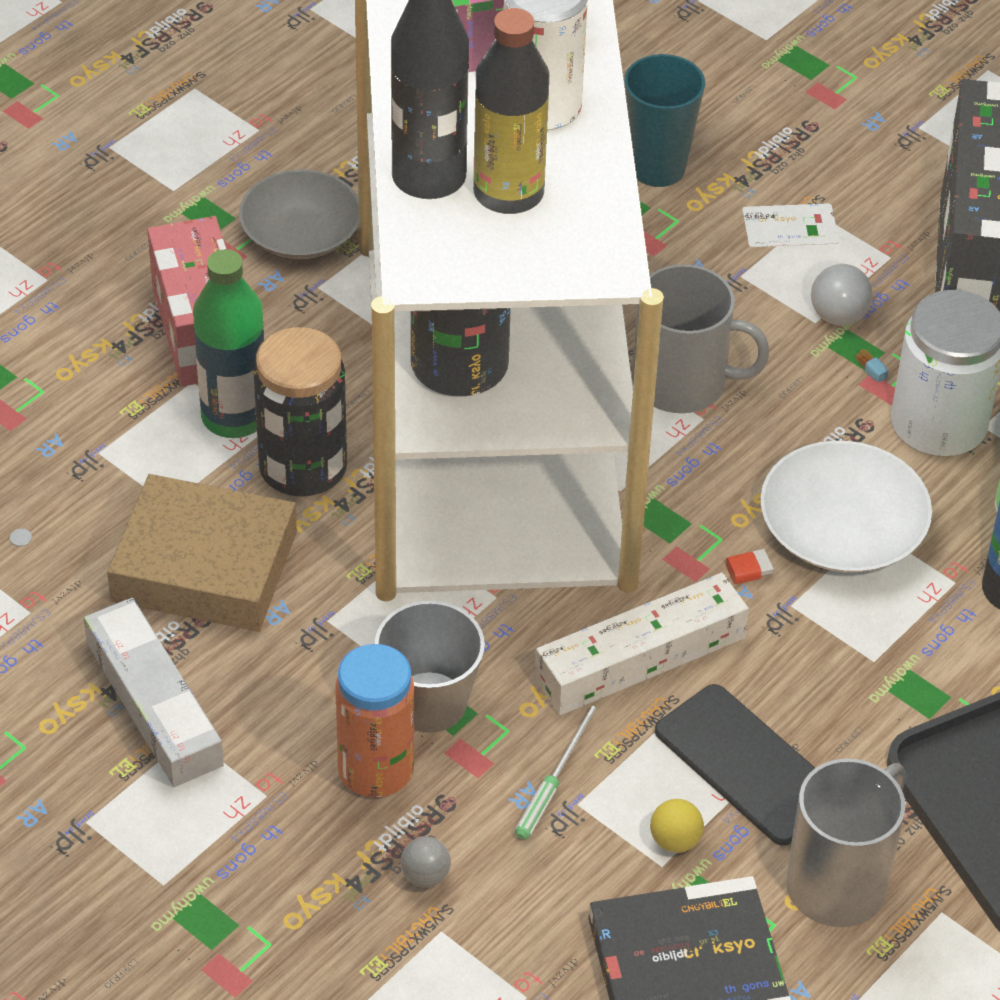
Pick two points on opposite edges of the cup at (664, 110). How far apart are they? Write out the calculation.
Actual size ≈ 12.6 cm
Edge pixels: (664, 54), (664, 186)
Apparent size = 186 − 54 = 132 px
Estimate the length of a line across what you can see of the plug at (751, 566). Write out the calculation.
Actual size ≈ 3.8 cm
Edge pixels: (728, 571), (770, 562)
Apparent size = √((770 − 728)² + (571 − 562)²) = 43 px
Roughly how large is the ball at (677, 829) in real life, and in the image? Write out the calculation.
Actual size ≈ 4.2 cm
Edge pixels: (677, 799), (677, 852)
Apparent size = 852 − 799 = 53 px
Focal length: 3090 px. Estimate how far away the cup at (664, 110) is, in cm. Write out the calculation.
Distance = focal length × actual size / apparent size = 3090 × 12.6 / 132 = 295.0 cm
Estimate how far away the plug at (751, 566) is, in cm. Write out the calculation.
Distance = focal length × actual size / apparent size = 3090 × 3.8 / 43 = 273.1 cm
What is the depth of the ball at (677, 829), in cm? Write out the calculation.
Distance = focal length × actual size / apparent size = 3090 × 4.2 / 53 = 244.9 cm
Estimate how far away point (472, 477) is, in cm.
271.2
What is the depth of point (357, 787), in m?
2.48
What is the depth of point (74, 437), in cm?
274.2
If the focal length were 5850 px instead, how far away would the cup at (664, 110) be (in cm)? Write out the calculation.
Distance = focal length × actual size / apparent size = 5850 × 12.6 / 132 = 558.4 cm
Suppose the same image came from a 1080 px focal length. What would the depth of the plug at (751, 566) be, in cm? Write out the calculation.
Distance = focal length × actual size / apparent size = 1080 × 3.8 / 43 = 95.4 cm
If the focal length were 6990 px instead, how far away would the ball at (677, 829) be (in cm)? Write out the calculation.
Distance = focal length × actual size / apparent size = 6990 × 4.2 / 53 = 553.9 cm
